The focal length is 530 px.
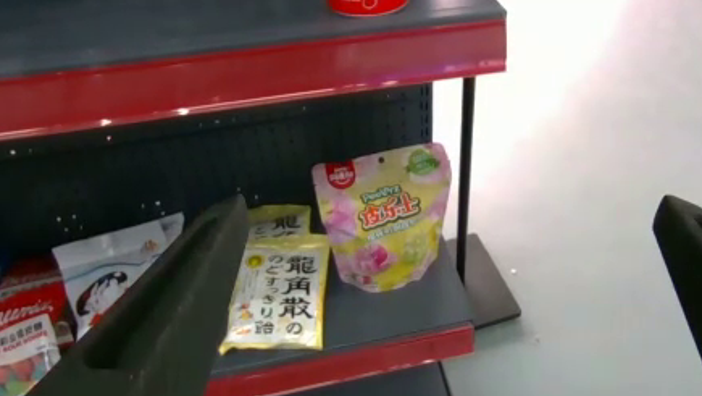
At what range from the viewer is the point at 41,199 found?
834 mm

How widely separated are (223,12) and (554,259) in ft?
4.20

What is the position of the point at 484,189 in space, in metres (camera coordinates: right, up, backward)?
(0.447, 0.024, -1.724)

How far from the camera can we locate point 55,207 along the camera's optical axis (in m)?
0.85

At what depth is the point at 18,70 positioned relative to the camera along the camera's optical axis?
0.40 m

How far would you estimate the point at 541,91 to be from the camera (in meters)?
2.12

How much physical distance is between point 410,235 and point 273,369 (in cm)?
24.7

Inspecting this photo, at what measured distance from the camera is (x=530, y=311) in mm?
1354

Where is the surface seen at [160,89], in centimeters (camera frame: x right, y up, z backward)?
(-13.2, 7.5, -40.1)

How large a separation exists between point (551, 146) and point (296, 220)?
1321mm

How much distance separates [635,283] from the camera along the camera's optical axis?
139.4cm

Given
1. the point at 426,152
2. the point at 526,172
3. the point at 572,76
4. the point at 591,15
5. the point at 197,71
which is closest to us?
the point at 197,71

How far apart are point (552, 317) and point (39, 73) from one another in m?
1.26

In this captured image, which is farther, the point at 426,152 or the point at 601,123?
the point at 601,123

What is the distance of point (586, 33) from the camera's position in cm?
243.9

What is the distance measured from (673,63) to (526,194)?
3.755 ft

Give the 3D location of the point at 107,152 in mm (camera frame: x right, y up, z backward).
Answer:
(-340, 62, -804)

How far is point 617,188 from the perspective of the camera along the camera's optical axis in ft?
5.55

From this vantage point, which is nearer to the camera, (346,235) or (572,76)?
(346,235)

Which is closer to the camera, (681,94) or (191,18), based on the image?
(191,18)

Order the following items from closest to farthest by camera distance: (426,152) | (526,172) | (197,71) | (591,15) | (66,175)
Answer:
(197,71) → (426,152) → (66,175) → (526,172) → (591,15)

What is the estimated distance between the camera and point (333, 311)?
734 millimetres

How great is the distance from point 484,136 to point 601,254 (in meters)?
0.63
